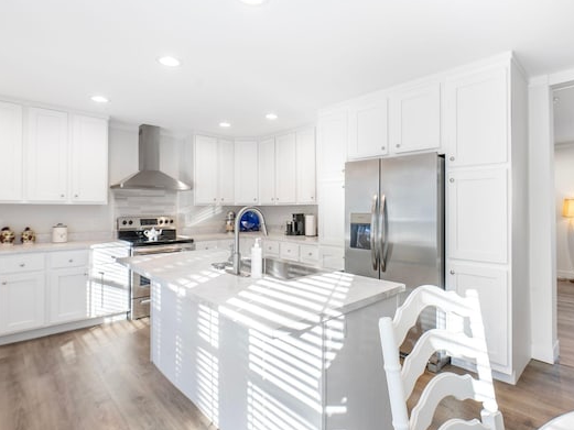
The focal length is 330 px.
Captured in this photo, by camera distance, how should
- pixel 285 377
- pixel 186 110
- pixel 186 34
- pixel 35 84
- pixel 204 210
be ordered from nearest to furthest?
pixel 285 377 → pixel 186 34 → pixel 35 84 → pixel 186 110 → pixel 204 210

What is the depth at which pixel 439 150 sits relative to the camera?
2621 mm

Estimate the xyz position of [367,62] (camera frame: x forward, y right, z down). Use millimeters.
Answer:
(2437, 609, -1154)

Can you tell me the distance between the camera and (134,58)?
242cm

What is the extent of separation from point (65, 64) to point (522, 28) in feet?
10.4

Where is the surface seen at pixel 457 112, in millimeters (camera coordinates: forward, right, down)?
(2516, 1340, -803)

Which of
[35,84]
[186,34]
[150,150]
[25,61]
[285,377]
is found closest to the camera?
[285,377]

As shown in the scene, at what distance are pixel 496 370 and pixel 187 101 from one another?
11.8ft

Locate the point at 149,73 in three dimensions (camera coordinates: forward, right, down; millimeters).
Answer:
(2677, -1111, -1153)

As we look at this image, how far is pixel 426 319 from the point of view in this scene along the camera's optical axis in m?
2.62

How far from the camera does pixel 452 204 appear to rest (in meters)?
2.55

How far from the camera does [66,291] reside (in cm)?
345

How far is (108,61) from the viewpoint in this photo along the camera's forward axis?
2461 millimetres

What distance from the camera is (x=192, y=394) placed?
213 cm

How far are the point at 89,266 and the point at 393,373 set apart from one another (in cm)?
372

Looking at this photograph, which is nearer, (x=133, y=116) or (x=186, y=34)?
(x=186, y=34)

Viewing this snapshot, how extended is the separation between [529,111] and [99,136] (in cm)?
435

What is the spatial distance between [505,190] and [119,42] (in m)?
2.84

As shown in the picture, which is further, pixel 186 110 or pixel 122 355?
pixel 186 110

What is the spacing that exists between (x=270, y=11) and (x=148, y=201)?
3426mm

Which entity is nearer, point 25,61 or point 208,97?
point 25,61

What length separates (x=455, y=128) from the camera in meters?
2.53

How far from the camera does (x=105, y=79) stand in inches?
111
